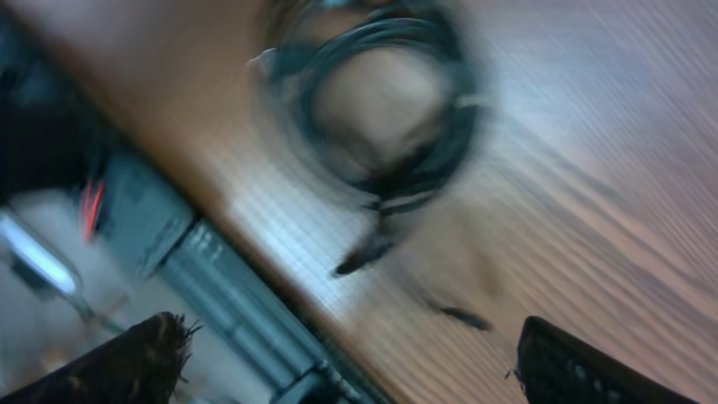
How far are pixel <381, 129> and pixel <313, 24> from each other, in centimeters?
Approximately 8 centimeters.
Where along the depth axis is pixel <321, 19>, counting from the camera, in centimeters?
22 centimeters, roughly.
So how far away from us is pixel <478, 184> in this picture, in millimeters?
I'd estimate 228 millimeters.
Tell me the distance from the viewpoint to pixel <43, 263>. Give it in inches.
11 inches or so.
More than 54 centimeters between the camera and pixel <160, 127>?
No
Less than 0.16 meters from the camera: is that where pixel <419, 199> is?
No
